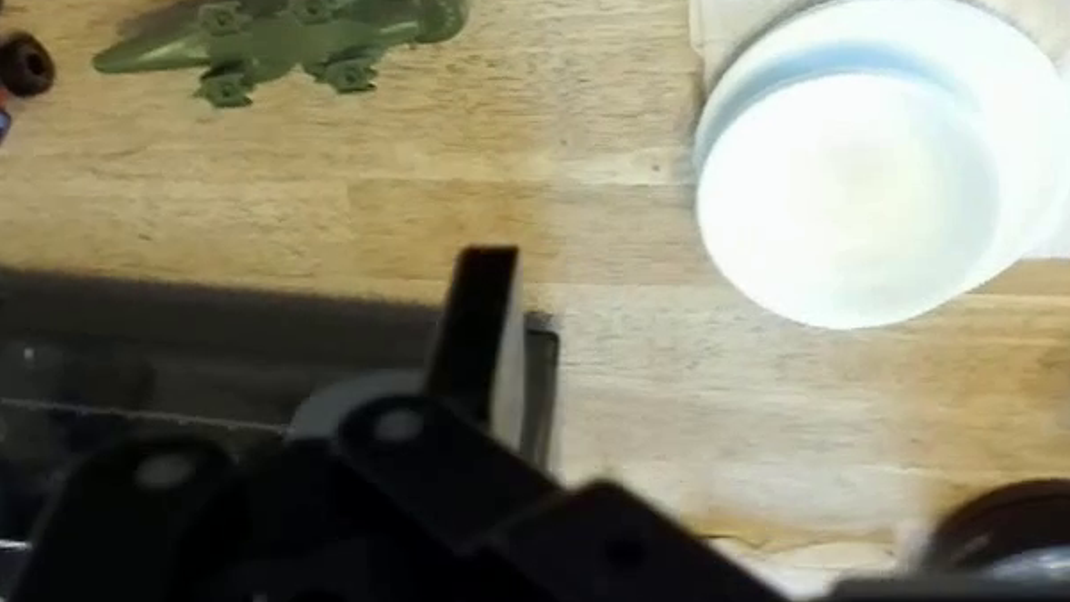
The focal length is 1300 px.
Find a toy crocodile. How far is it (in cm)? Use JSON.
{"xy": [317, 16], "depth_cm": 54.0}
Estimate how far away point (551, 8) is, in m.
0.59
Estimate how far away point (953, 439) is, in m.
0.73
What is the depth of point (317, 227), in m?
0.68
